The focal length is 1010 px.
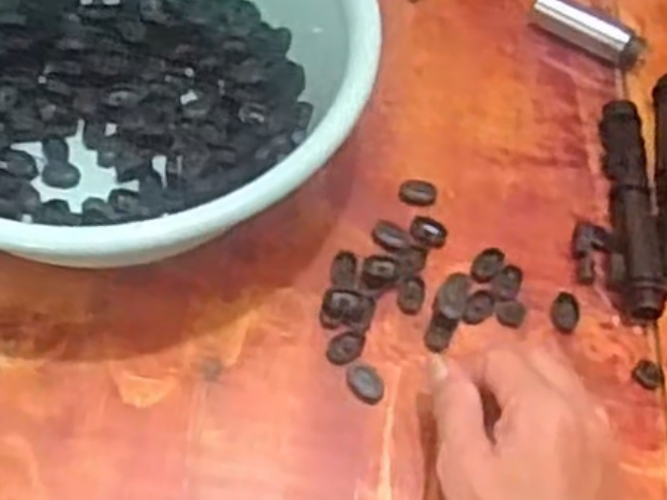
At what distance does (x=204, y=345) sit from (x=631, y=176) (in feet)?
0.899

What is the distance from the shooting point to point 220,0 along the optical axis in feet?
2.112

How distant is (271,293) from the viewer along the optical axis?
0.559m

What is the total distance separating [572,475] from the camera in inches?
18.19

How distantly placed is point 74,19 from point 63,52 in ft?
0.084

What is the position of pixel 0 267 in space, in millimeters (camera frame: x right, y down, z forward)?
(-187, 9, 554)

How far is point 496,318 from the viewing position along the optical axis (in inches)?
22.39

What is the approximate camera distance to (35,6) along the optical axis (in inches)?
24.24

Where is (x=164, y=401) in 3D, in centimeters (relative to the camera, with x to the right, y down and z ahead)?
(-8.8, 7.6, 52.0)

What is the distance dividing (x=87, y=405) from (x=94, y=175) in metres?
0.140

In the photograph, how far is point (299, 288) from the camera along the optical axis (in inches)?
22.08

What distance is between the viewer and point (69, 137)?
0.589m

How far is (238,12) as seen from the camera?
0.642 metres

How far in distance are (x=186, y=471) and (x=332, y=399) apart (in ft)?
0.271

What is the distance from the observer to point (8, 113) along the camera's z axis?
1.922ft

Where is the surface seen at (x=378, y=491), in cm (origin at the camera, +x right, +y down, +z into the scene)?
(2.0, 11.7, 51.0)
